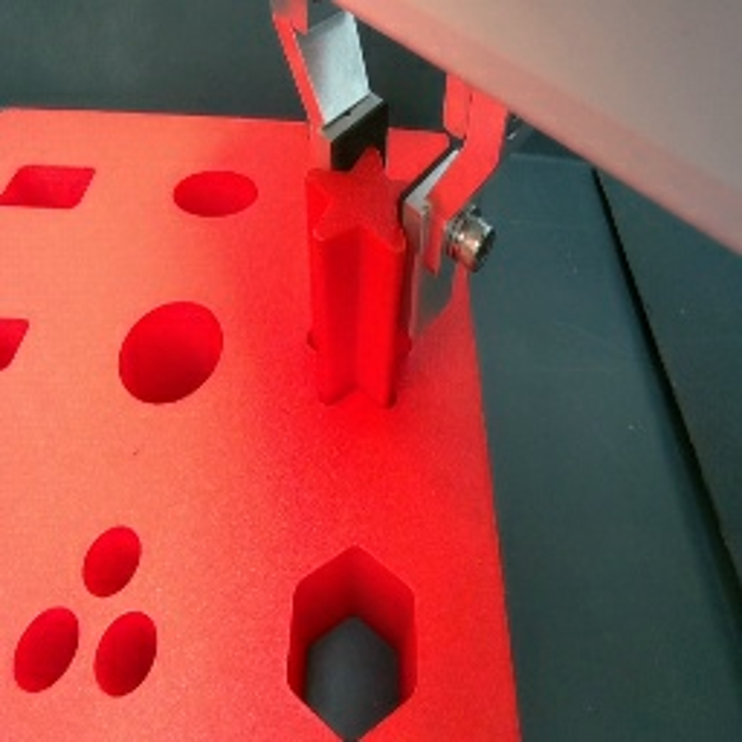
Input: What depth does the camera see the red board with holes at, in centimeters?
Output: 13.2cm
